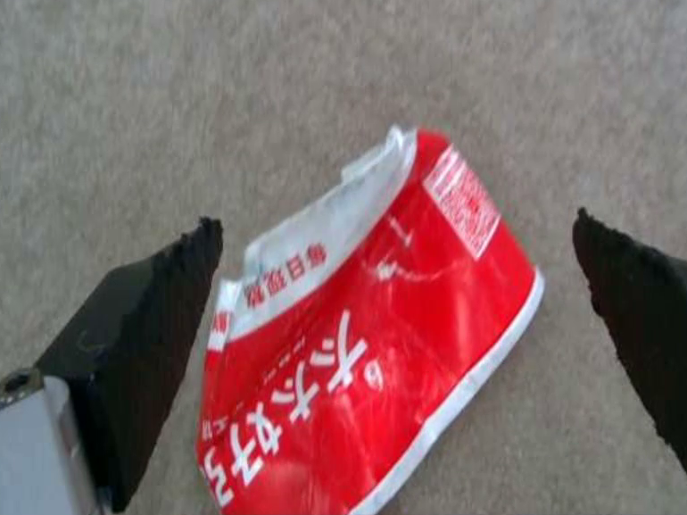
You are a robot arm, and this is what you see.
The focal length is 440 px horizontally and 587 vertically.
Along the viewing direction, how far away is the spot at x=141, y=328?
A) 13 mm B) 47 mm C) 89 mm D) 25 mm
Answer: C
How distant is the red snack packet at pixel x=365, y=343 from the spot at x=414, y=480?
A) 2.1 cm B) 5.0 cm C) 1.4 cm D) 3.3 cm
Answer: B
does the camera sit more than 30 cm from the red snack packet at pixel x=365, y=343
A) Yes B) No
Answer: B
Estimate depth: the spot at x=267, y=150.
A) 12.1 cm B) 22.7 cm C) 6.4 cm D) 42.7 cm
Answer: B
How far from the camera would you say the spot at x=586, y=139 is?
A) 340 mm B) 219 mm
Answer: B
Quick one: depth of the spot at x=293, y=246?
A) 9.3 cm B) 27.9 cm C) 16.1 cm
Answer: C
